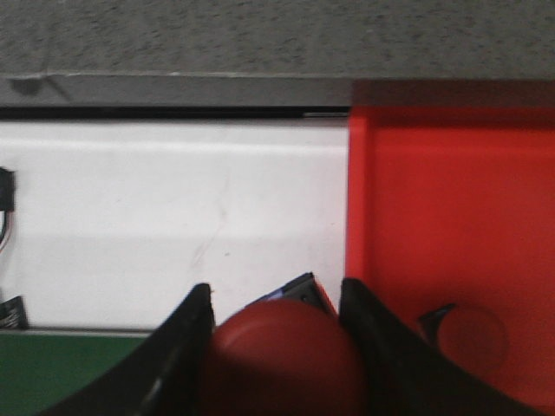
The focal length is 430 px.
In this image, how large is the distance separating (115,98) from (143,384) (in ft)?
0.955

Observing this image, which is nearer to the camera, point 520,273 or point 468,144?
point 520,273

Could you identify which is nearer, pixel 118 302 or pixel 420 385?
pixel 420 385

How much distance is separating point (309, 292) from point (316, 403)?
3.4 centimetres

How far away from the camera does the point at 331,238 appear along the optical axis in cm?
34.2

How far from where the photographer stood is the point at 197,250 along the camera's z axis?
0.352m

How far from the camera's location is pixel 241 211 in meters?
0.356

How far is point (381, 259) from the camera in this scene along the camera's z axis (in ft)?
1.085

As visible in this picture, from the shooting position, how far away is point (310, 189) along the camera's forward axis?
0.355 metres

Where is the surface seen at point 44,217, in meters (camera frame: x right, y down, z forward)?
(-0.200, 0.017, 0.374)

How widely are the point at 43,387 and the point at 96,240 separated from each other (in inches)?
4.93

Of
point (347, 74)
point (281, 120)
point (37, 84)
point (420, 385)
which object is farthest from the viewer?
point (281, 120)

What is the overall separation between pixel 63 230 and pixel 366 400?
345 millimetres

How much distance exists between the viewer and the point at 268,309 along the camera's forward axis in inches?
3.64

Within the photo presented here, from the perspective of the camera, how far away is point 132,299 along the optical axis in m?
0.346

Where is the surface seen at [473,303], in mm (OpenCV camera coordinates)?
(146, 77, 315)

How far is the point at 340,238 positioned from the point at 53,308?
240 mm

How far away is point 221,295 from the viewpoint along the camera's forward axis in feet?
1.118

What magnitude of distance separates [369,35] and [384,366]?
24.8cm

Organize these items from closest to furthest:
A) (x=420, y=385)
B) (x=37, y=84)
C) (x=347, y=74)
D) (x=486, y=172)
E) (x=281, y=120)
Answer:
(x=420, y=385) < (x=347, y=74) < (x=37, y=84) < (x=486, y=172) < (x=281, y=120)

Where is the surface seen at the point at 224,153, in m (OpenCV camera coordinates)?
(-0.044, -0.038, 0.371)

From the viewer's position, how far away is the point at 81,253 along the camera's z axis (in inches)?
14.25
